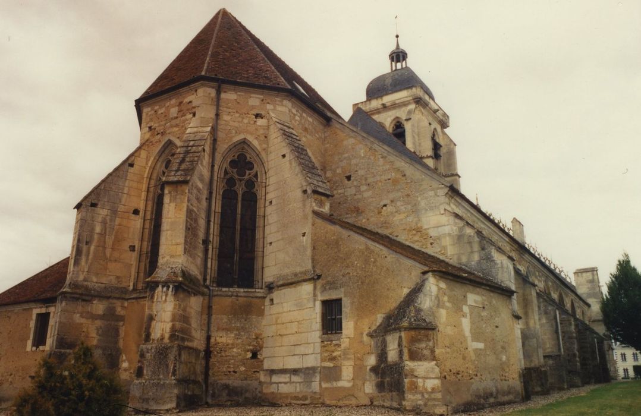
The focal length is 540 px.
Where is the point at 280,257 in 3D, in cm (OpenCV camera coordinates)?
(-93, 117, 1286)

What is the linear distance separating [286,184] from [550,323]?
31.7 feet

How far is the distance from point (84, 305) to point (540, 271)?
18.2 meters

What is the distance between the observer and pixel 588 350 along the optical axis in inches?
843

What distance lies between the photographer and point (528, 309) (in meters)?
14.7

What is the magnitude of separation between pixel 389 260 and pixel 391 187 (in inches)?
156

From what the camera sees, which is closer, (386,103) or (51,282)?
(51,282)

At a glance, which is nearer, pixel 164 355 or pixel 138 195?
pixel 164 355

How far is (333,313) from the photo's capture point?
11.6 metres

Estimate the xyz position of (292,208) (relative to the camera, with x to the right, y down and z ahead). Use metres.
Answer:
(-0.66, 0.02, 12.99)

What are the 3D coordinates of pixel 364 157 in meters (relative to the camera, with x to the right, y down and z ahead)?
(1.24, -1.45, 15.47)

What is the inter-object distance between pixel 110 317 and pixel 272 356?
3.88 meters

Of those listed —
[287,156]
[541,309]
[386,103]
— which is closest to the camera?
[287,156]

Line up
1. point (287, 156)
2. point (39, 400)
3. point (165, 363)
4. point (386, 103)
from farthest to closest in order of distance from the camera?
point (386, 103) → point (287, 156) → point (165, 363) → point (39, 400)

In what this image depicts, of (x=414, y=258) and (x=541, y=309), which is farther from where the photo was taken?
(x=541, y=309)

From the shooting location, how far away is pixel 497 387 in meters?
11.6

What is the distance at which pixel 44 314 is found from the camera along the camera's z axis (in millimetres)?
13328

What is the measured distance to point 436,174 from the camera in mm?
14156

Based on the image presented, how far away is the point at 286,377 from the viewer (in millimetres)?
11734

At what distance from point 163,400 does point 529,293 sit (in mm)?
9854

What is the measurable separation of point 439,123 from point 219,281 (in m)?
24.1

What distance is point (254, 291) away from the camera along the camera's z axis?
12.8m

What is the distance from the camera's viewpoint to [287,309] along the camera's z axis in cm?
1225
